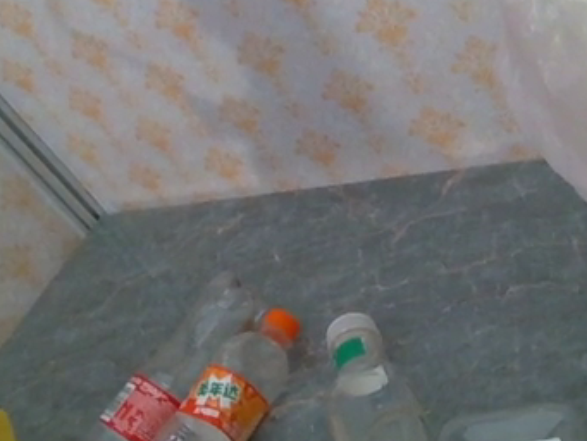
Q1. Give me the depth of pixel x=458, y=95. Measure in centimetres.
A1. About 60.8 centimetres

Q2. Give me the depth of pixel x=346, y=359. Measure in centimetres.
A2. About 48.2 centimetres

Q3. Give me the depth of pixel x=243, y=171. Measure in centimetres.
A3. About 81.5 centimetres

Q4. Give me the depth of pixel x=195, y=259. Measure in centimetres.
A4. About 77.0 centimetres

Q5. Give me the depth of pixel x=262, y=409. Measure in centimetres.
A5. About 53.1 centimetres

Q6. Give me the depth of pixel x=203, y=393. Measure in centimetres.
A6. About 51.8 centimetres

